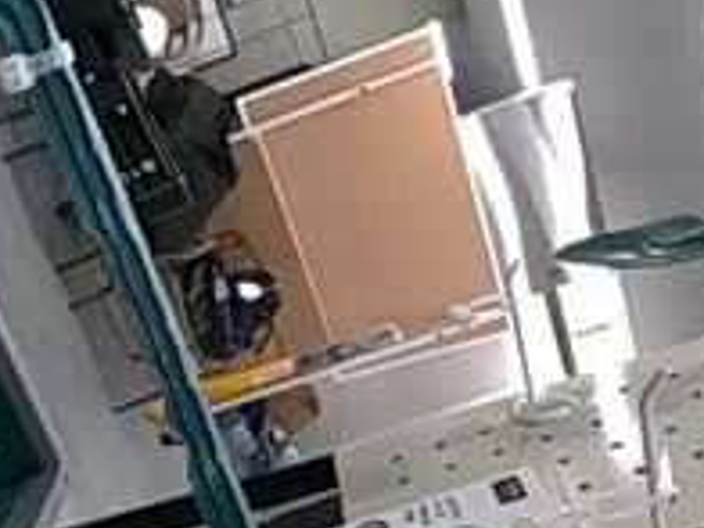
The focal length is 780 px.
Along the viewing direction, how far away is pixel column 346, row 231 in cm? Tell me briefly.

304 centimetres, roughly.

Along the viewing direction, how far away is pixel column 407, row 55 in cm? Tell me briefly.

300 centimetres, roughly.

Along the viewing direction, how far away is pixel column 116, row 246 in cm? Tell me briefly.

19 centimetres, roughly.

